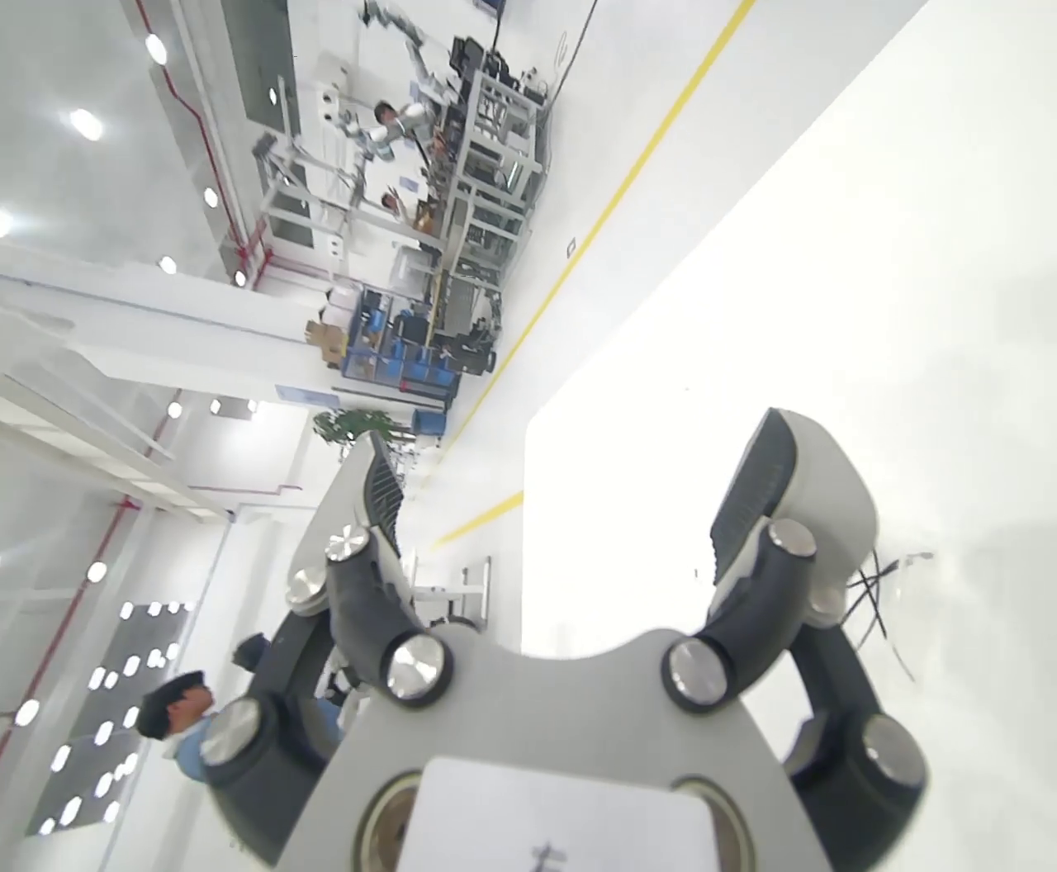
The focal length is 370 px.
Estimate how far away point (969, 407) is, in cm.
22.6
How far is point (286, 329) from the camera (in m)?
4.923
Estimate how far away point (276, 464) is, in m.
6.231
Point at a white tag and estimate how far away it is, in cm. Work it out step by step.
Pixel: (479, 816)
Edge pixels: (412, 815), (710, 815)
Span in pixels = 710 - 412 = 298 px
Physical span: about 3.5 cm
Distance from the camera = focal length * physical span / span in pixels = 370 * 3.5 / 298 = 4.3 cm
